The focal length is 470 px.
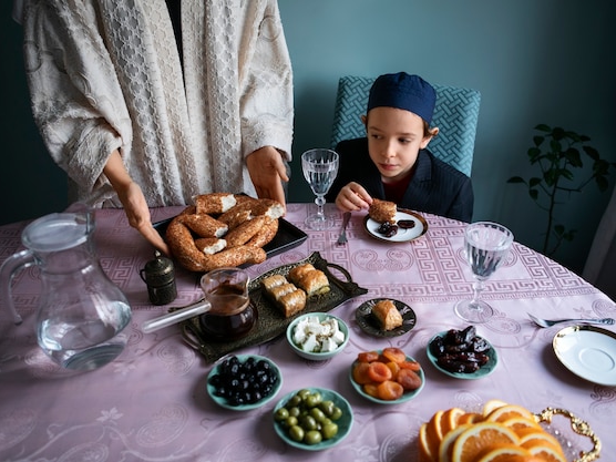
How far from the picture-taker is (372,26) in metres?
2.05

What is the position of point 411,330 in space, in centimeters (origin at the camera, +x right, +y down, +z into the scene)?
(23, 23, 107)

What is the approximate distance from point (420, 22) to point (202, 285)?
160cm

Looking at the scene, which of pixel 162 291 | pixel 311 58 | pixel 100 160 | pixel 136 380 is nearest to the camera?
pixel 136 380

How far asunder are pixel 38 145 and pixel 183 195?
1037 millimetres

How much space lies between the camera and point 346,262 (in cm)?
131

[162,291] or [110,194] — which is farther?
[110,194]

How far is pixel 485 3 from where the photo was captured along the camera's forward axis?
6.53 ft

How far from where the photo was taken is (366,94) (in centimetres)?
203

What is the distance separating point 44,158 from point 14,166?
0.16 meters

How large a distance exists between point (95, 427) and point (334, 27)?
5.92 feet

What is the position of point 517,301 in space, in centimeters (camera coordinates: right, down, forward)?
(52, 17, 116)

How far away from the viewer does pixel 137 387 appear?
3.01 feet

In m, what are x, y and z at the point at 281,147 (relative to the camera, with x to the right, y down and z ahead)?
(-0.09, -0.28, 1.58)

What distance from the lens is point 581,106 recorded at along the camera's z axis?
7.16 ft

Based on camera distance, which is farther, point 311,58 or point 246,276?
point 311,58

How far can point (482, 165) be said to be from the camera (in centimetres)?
234

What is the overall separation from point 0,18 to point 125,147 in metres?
1.08

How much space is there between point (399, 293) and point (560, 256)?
5.98ft

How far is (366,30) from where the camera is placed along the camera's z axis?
206 centimetres

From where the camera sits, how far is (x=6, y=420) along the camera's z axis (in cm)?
85

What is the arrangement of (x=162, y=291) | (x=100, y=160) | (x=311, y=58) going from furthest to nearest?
(x=311, y=58) > (x=100, y=160) > (x=162, y=291)

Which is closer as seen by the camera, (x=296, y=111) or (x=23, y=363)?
(x=23, y=363)
